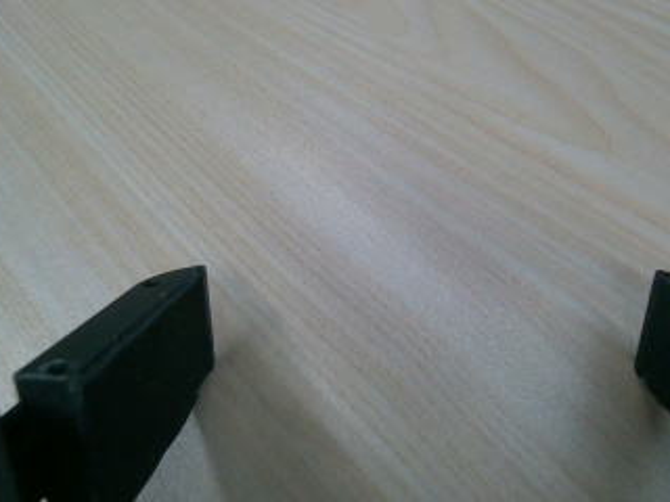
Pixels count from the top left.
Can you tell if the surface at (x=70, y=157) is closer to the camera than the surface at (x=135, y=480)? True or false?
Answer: false
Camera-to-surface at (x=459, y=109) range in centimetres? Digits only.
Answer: 12.8
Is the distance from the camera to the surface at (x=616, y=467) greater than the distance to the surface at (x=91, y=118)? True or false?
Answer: false
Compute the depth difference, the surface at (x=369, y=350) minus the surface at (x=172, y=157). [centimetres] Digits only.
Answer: -3.0
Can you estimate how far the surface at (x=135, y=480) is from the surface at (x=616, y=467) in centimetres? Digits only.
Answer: 8.4
